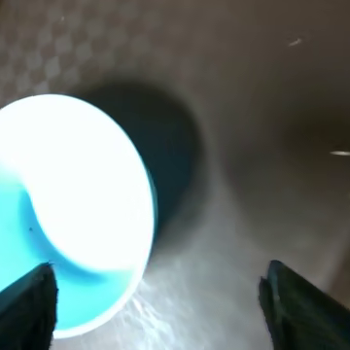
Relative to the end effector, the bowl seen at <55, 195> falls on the left.
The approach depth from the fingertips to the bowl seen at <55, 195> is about 11.0 centimetres.
